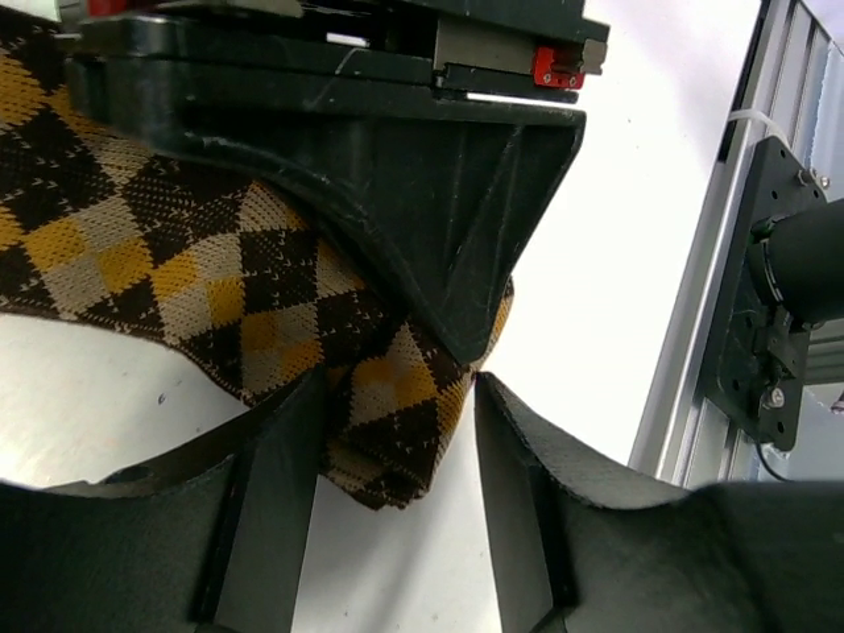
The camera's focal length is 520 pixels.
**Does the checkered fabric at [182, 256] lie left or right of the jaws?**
The checkered fabric at [182, 256]? left.

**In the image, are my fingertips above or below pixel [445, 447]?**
The fingertips appear above pixel [445, 447] in the image.

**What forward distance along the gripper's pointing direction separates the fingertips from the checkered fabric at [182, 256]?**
0.019 m ahead.

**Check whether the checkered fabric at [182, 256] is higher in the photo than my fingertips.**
Yes.

